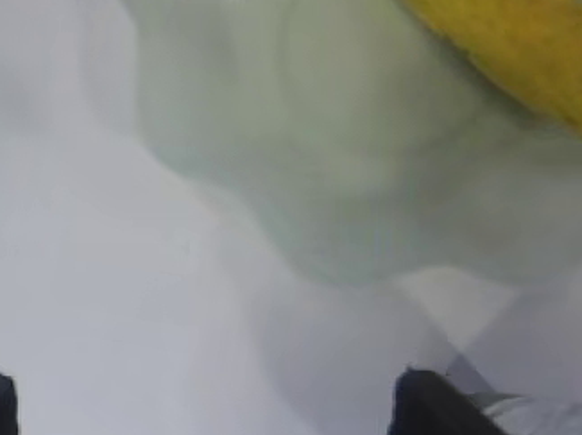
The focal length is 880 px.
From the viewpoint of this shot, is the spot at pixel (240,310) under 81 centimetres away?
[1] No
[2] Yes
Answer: 2
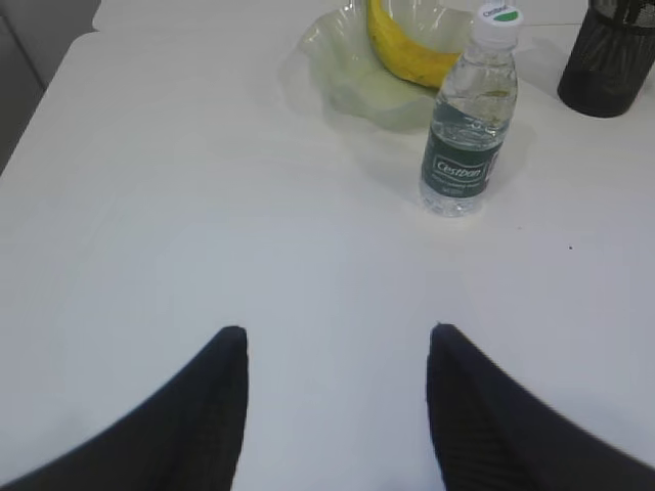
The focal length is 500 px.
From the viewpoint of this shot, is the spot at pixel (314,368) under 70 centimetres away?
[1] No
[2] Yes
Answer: 2
